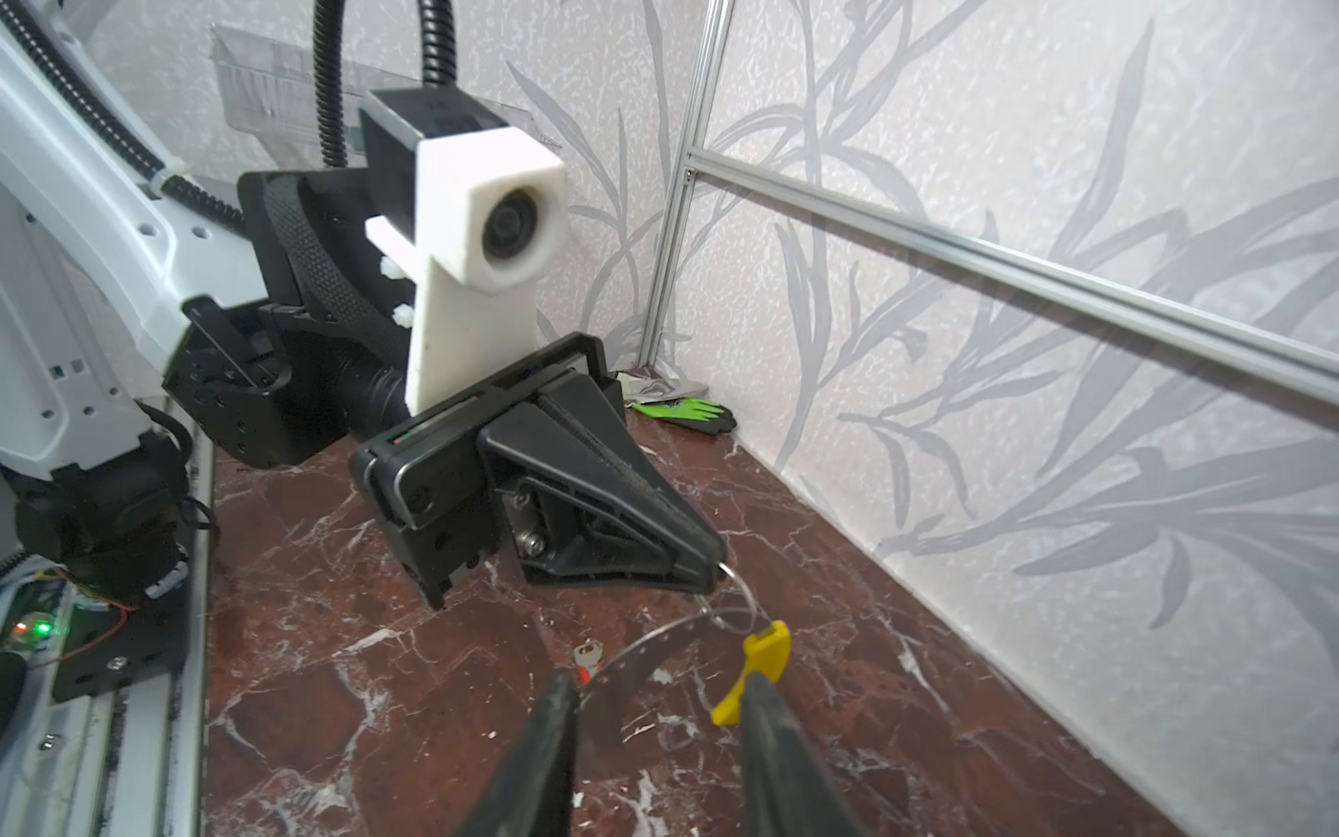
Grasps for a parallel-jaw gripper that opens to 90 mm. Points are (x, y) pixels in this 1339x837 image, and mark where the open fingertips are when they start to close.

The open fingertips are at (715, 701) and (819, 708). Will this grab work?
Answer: No

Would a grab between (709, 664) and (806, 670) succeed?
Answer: Yes

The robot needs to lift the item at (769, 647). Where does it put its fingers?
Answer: [[721, 633], [807, 696]]

